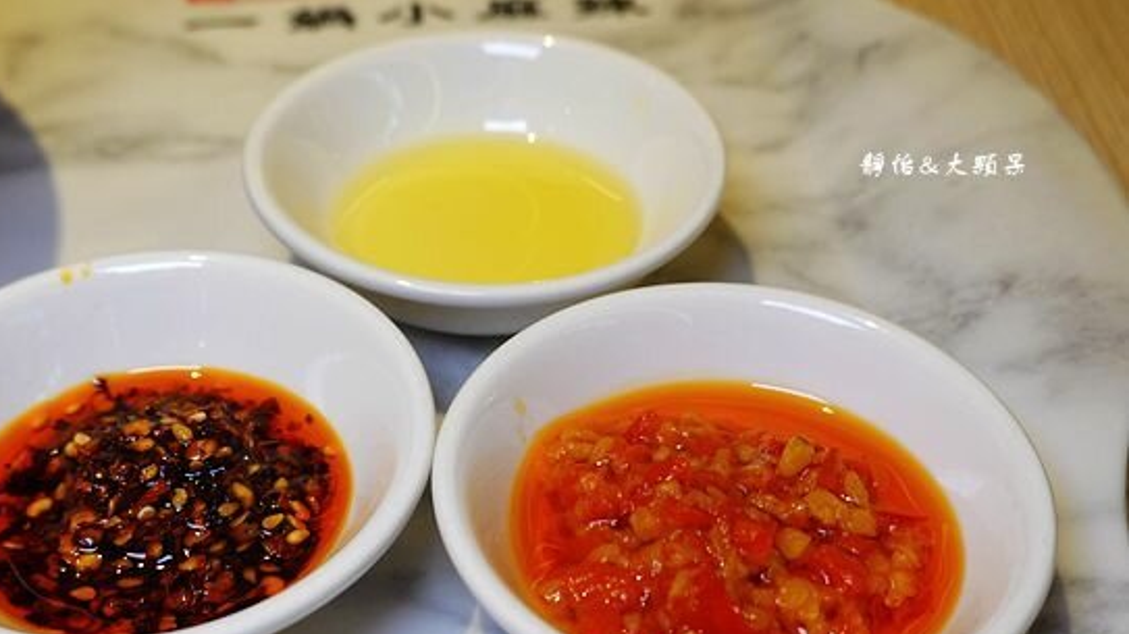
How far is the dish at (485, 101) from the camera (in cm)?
34.7
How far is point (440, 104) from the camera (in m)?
0.334
